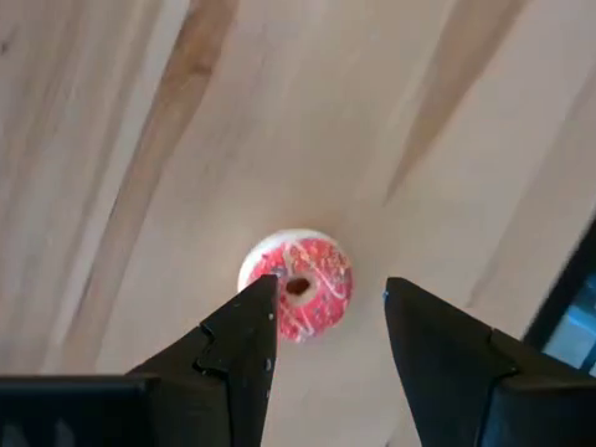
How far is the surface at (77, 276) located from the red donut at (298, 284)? 92 millimeters
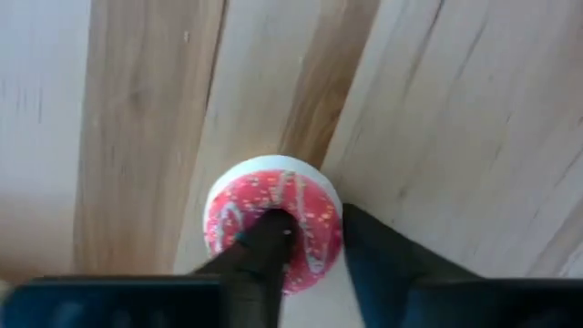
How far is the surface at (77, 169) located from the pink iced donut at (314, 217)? 98 millimeters
